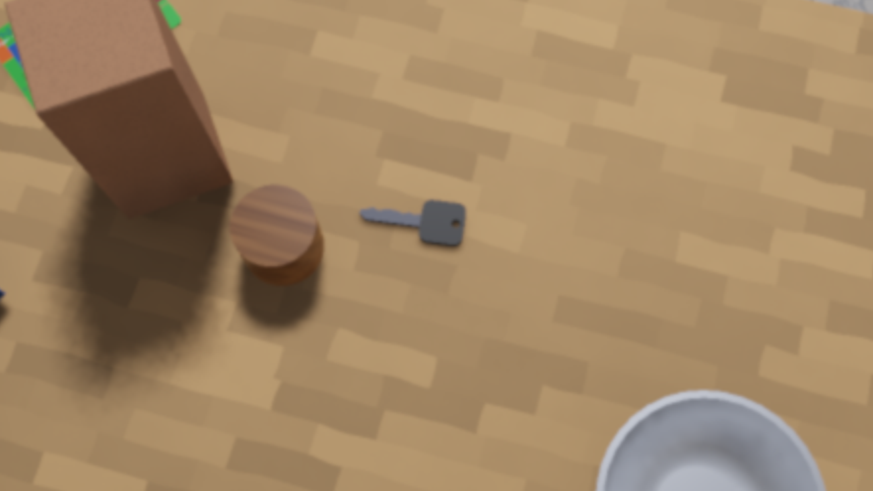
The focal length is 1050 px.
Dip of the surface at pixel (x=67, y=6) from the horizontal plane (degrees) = 0 degrees
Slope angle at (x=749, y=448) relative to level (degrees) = 46 degrees
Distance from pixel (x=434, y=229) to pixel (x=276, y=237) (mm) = 77 mm
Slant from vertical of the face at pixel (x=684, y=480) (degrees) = 90 degrees
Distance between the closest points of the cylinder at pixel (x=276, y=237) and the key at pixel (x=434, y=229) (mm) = 20 mm
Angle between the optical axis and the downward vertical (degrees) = 18 degrees
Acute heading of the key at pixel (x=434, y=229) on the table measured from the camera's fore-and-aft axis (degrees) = 79 degrees
